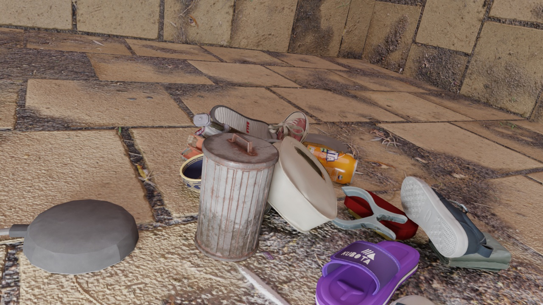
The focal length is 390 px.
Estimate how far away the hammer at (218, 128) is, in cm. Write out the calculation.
Edges: (194, 134), (279, 140)
Actual size across the line of sight ~ 17.2 cm
Apparent size = sqrt((279 - 194)**2 + (140 - 134)**2) = 85 px
Depth = focal length * actual size / apparent size = 390 * 17.2 / 85 = 78.9 cm
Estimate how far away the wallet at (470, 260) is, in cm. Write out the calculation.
Edges: (430, 246), (510, 253)
Actual size across the line of sight ~ 16.6 cm
Apparent size = sqrt((510 - 430)**2 + (253 - 246)**2) = 80 px
Depth = focal length * actual size / apparent size = 390 * 16.6 / 80 = 80.9 cm
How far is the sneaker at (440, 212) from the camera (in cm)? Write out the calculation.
Edges: (412, 176), (485, 257)
Actual size across the line of sight ~ 22.2 cm
Apparent size = sqrt((485 - 412)**2 + (257 - 176)**2) = 109 px
Depth = focal length * actual size / apparent size = 390 * 22.2 / 109 = 79.4 cm
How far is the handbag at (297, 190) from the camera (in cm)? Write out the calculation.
Edges: (301, 143), (301, 232)
Actual size across the line of sight ~ 19.0 cm
Apparent size = 232 - 143 = 89 px
Depth = focal length * actual size / apparent size = 390 * 19.0 / 89 = 83.3 cm
